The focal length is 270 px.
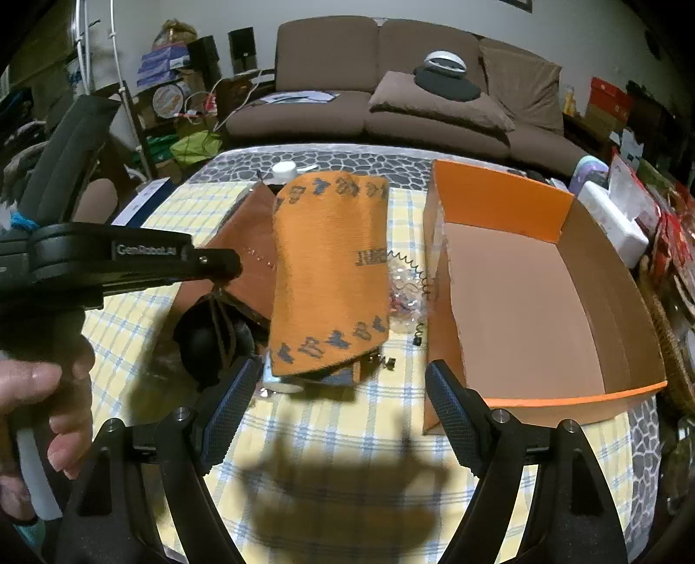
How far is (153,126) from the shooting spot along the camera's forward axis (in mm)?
1141

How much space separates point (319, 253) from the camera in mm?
155

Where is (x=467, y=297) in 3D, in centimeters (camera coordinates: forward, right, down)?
(26.4, 13.4, 1.0)

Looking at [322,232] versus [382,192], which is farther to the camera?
[382,192]

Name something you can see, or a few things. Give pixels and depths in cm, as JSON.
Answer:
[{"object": "orange box", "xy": [521, 303], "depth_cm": 25.6}, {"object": "desk", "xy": [369, 438], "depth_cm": 18.0}]

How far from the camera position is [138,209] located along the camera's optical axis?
0.67 meters

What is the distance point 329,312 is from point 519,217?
1.088 feet

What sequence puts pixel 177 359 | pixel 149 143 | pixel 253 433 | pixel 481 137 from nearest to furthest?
pixel 253 433, pixel 177 359, pixel 481 137, pixel 149 143

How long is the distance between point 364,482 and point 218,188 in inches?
19.51

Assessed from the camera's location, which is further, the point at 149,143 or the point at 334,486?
the point at 149,143

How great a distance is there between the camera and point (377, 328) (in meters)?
0.17

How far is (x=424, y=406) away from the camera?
7.68 inches

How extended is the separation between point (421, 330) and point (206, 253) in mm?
192

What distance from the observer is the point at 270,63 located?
1217mm

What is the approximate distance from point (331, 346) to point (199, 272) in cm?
9.1

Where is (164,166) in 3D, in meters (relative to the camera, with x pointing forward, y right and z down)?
(1.165, -1.011, -0.694)

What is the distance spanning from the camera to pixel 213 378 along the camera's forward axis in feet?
0.62

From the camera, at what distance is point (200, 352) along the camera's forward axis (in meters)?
0.19
